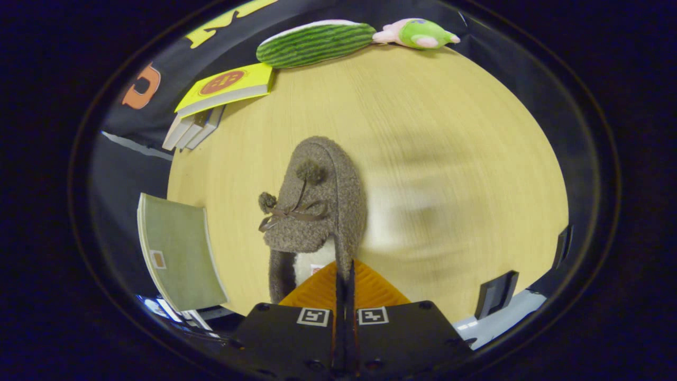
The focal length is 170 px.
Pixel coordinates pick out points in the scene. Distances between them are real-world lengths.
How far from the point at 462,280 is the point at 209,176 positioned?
561mm

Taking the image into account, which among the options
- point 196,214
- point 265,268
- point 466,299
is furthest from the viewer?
point 196,214

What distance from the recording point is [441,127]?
0.181 metres

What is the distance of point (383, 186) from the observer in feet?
0.655

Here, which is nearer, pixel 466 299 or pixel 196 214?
pixel 466 299

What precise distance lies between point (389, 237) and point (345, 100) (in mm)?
239

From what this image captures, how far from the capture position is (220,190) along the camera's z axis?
0.316 m

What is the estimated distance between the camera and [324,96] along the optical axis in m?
0.253

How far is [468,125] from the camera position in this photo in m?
0.167

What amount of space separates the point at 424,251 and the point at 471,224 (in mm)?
65

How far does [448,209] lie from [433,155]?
7.4cm

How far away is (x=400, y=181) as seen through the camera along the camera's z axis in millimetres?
194

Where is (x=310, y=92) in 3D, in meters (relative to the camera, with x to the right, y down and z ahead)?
(-0.066, -0.226, 0.267)

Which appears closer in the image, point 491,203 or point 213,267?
point 491,203

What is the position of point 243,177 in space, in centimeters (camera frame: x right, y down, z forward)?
(-19.4, -4.2, 28.9)

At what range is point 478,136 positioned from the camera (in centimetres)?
16.1

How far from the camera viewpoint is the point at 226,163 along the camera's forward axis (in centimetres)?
32.3

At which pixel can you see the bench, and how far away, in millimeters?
[423,121], 191 millimeters

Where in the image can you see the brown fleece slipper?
(317, 201)
